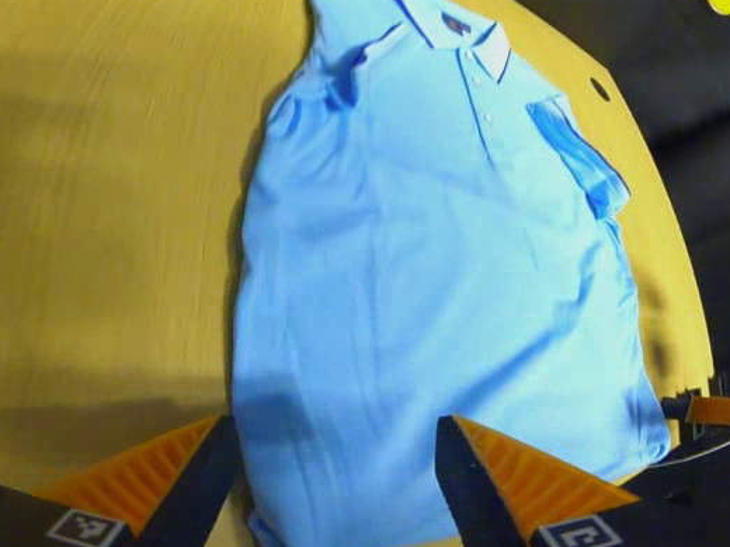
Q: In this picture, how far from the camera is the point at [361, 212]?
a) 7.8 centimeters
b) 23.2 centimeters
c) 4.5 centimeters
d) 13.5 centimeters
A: b) 23.2 centimeters
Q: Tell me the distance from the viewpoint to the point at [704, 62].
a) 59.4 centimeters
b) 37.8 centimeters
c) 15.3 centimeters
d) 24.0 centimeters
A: a) 59.4 centimeters
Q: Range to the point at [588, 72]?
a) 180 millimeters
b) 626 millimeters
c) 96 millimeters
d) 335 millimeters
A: b) 626 millimeters
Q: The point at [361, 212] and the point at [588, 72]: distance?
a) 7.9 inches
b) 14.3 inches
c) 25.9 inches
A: c) 25.9 inches
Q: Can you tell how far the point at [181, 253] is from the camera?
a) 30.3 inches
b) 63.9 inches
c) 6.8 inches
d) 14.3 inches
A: c) 6.8 inches
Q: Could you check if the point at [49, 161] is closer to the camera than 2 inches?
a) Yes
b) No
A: b) No
